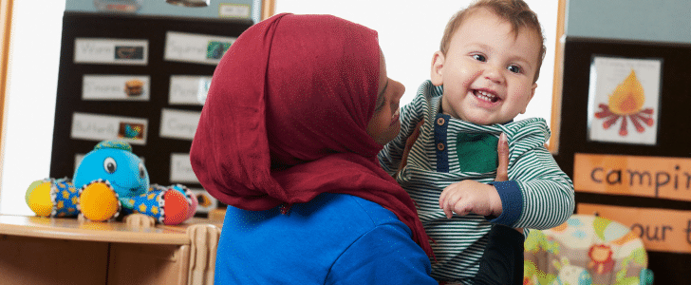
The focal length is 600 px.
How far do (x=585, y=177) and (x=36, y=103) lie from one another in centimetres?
306

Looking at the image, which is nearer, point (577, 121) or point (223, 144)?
point (223, 144)

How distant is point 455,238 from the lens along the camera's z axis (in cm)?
95

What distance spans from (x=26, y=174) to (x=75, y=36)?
847mm

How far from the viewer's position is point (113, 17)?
11.1 feet

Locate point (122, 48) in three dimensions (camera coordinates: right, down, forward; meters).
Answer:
(-1.24, -0.52, 3.36)

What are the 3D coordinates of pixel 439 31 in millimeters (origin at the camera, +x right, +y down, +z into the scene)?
(512, -600, 3237)

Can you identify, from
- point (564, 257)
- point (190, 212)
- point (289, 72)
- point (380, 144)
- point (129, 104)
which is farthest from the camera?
point (129, 104)

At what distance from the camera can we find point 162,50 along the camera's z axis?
332 cm

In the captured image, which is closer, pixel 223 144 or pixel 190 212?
pixel 223 144

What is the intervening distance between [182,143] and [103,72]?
0.63 meters

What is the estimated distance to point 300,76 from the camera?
70 cm

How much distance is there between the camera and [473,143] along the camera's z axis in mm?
1006

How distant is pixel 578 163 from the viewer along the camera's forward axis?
2988 millimetres

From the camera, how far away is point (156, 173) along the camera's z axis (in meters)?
3.28

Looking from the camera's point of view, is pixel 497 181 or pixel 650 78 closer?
pixel 497 181

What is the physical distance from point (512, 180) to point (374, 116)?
227 mm

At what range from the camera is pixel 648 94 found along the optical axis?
2.99 m

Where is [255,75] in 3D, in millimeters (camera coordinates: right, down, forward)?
(-105, -79, 705)

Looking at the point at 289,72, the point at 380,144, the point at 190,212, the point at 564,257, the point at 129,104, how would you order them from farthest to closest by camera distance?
the point at 129,104 > the point at 564,257 > the point at 190,212 > the point at 380,144 > the point at 289,72

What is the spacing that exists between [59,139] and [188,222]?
162 centimetres

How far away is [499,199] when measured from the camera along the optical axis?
0.83 metres

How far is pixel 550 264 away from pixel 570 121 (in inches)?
31.1
